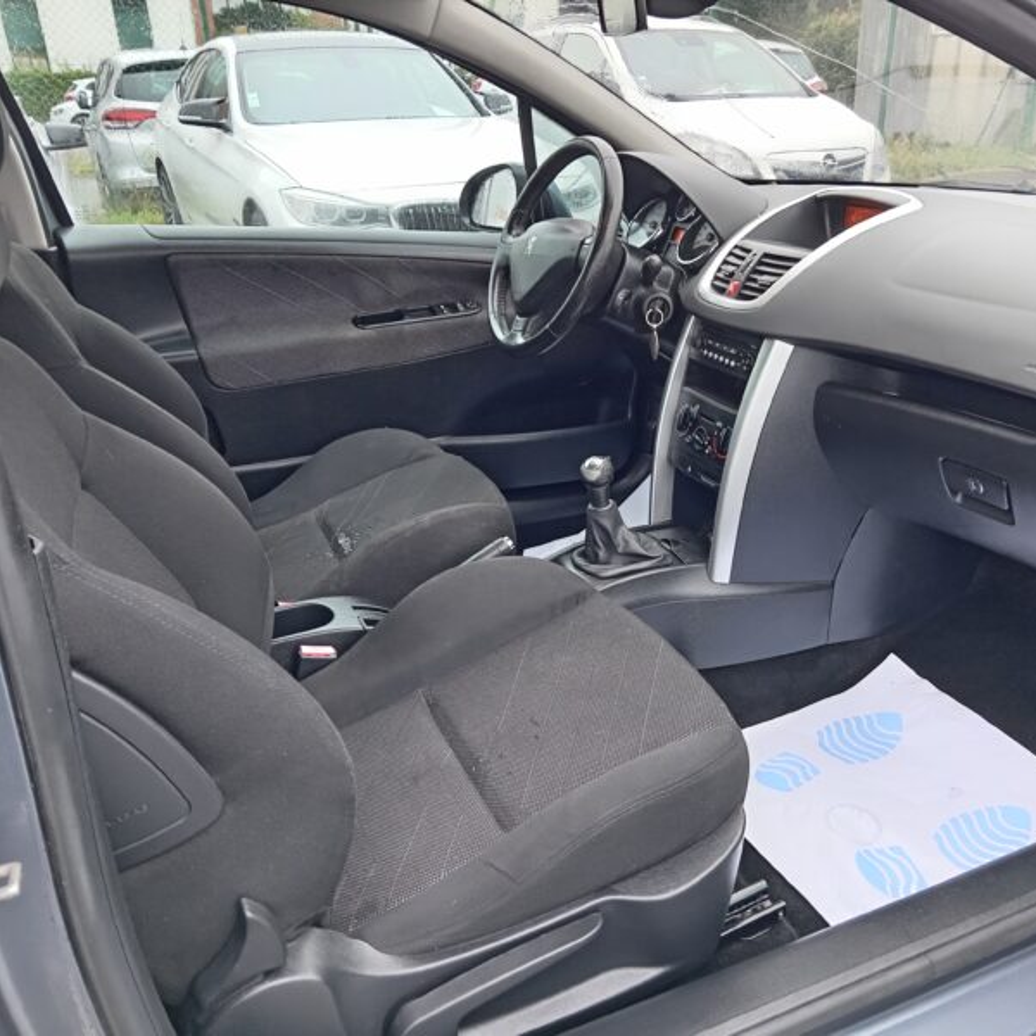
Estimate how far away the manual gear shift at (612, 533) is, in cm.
150.6
